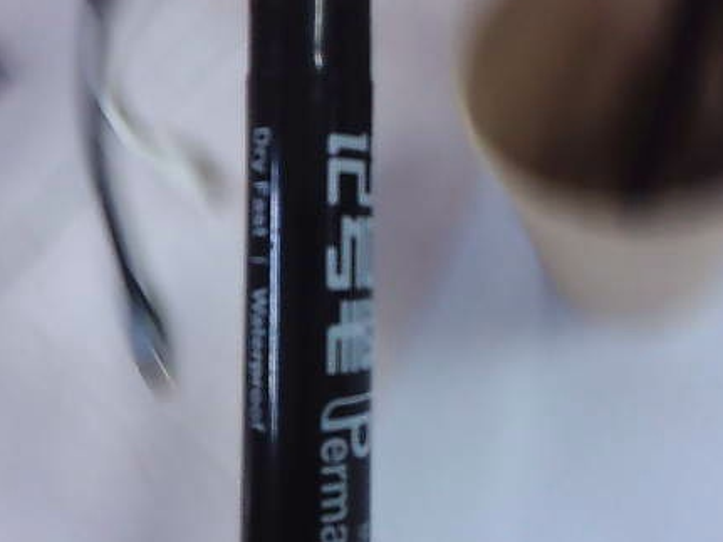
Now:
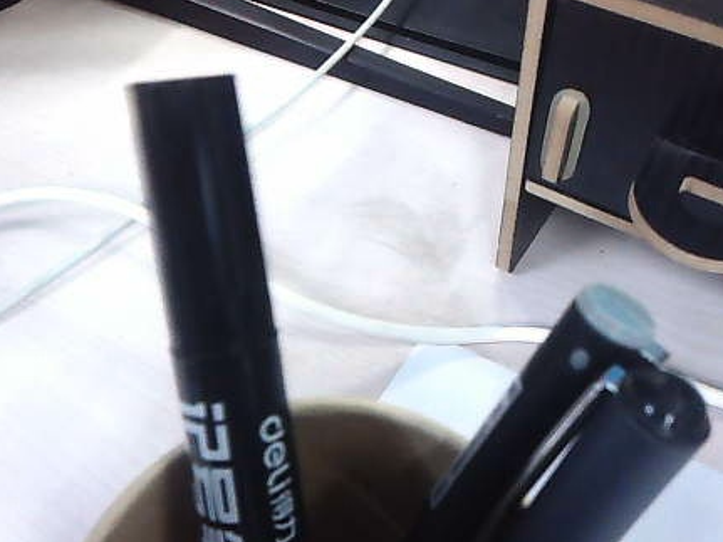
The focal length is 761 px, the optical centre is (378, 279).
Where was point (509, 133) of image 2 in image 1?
out of view
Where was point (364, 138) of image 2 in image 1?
out of view
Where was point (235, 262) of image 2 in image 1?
moved
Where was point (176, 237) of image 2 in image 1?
moved
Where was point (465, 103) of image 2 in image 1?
out of view
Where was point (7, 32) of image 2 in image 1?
out of view
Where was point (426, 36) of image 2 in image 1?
out of view
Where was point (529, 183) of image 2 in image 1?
out of view
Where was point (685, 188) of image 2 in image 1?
out of view
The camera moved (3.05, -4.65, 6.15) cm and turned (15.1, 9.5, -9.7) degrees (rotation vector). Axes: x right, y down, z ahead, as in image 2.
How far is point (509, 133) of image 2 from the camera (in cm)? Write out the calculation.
In image 1: out of view, so can't triangulate
Estimated depth ≈ 30.1 cm
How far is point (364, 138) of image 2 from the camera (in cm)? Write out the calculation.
In image 1: out of view, so can't triangulate
Estimated depth ≈ 30.7 cm
